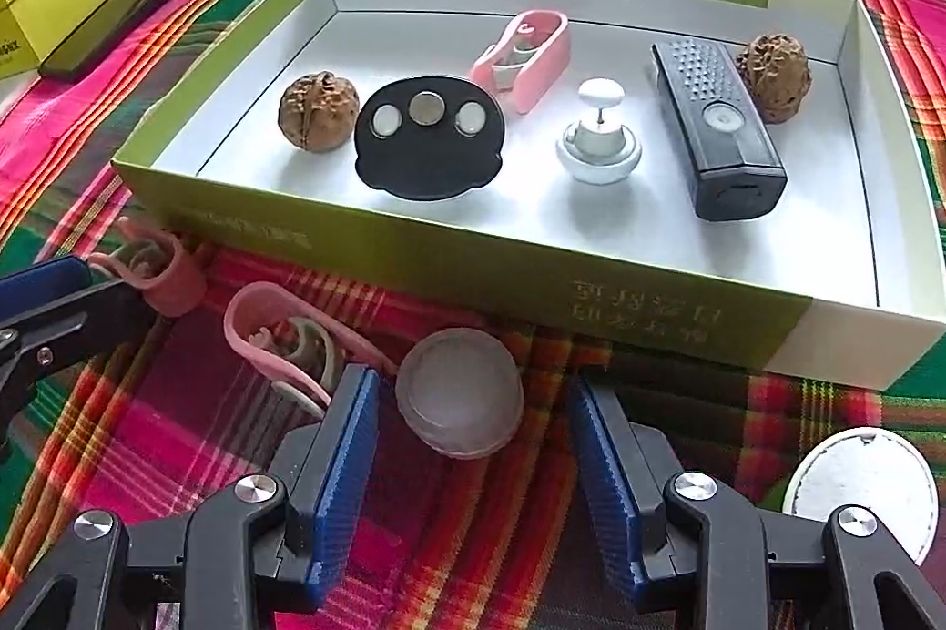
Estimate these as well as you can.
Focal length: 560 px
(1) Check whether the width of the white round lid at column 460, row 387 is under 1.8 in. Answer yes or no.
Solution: Yes
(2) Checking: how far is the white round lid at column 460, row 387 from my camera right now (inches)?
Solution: 4.7 in
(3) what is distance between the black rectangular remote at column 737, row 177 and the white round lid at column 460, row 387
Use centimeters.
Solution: 8.9 cm
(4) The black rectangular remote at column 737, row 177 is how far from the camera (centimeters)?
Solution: 13.6 cm
